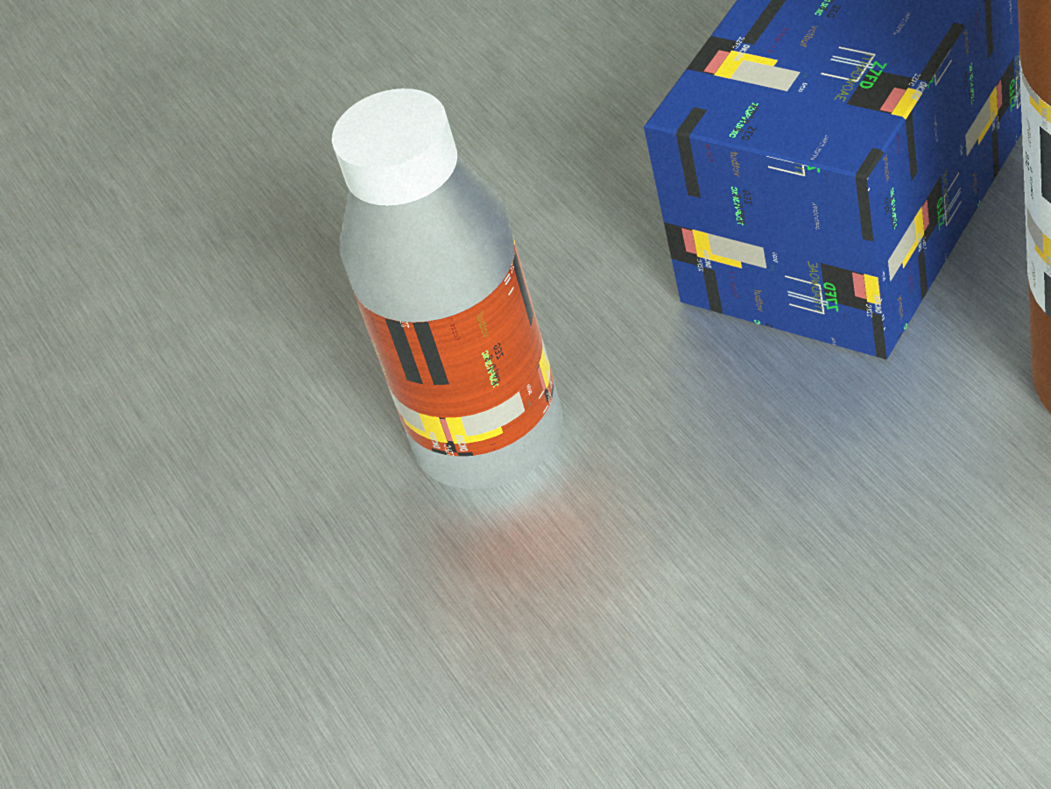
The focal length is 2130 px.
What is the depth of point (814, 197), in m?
0.58
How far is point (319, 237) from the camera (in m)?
0.70
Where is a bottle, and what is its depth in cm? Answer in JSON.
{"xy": [443, 295], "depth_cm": 55.7}
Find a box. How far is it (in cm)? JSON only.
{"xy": [834, 158], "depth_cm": 57.0}
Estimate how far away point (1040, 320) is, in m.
0.57
